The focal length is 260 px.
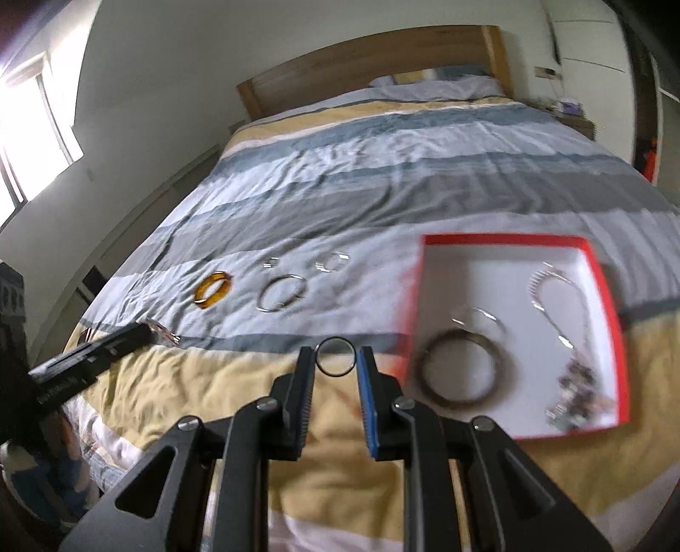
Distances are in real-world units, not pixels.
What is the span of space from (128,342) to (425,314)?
0.879 feet

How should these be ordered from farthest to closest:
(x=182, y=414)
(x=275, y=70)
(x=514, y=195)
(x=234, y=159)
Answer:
(x=275, y=70) → (x=234, y=159) → (x=514, y=195) → (x=182, y=414)

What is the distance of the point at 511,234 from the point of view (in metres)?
0.23

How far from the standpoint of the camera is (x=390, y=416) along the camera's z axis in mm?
73

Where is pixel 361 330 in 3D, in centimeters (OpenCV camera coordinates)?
(2.6, 4.6, 26.7)

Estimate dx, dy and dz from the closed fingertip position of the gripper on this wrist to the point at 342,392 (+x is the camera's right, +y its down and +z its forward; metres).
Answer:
(0.004, 0.060, 0.093)

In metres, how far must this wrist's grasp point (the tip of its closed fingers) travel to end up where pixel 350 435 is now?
0.11

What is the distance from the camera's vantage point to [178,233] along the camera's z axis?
2.262 feet

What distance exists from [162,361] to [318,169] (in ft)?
1.90

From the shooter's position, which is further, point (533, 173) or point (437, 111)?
point (437, 111)

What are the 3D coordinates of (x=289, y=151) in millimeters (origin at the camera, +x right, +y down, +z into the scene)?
(-189, -544, 944)

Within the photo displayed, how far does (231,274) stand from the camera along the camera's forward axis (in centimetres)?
41.6

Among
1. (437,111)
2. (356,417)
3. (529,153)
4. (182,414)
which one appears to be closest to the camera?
(356,417)

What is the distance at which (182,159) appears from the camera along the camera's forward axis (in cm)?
154.7

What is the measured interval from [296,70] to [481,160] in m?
1.57

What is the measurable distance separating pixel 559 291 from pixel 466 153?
416 mm

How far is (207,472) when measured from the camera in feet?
0.17

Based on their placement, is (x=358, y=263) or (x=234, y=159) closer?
(x=358, y=263)

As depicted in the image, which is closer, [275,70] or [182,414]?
[182,414]

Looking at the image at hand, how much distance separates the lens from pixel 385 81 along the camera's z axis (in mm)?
1208

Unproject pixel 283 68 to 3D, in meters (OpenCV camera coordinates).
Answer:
(-0.360, -1.490, 1.298)

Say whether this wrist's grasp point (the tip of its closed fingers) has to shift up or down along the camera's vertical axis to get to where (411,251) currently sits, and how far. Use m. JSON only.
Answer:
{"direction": "up", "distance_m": 0.081}

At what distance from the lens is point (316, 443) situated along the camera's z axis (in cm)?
19.3

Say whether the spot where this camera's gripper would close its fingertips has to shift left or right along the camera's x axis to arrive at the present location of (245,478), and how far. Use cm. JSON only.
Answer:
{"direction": "left", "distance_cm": 2.3}

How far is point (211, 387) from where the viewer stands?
0.27 metres

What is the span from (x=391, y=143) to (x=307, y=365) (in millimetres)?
739

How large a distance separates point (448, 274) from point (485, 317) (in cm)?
6.9
